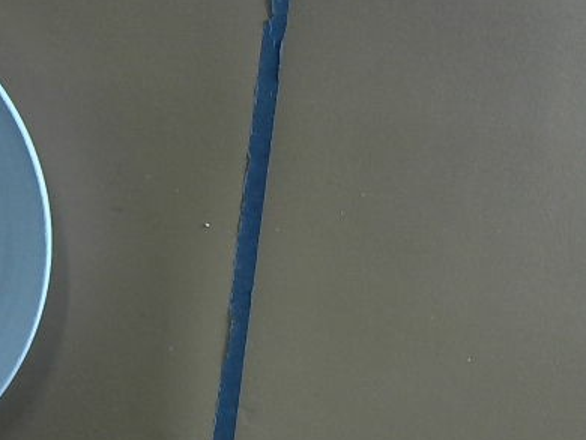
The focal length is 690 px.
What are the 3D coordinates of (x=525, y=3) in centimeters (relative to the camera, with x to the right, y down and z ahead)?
(10.3, -9.6, 31.4)

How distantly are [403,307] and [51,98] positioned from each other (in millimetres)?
189

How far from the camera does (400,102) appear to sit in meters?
0.317

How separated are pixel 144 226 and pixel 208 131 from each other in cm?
5.3

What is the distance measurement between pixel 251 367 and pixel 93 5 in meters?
0.182

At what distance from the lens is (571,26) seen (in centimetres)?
31.5

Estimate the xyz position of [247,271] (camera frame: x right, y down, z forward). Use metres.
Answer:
(-0.021, 0.024, 0.324)

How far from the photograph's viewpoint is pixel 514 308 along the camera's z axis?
32.8 cm

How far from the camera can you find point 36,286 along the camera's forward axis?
11.82 inches

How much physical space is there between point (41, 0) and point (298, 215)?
15.2 cm

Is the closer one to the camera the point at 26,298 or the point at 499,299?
the point at 26,298

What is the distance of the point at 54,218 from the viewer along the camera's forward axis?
1.051ft

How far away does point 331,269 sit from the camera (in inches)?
12.77

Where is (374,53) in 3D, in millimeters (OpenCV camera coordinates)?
(37, -75, 315)

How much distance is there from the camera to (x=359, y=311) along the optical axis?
12.86 inches

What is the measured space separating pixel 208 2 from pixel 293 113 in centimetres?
6.3

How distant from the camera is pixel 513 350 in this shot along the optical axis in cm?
33.0

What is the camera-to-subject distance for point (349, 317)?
0.327 metres

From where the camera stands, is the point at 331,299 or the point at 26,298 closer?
the point at 26,298

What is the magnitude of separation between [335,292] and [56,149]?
14.5cm
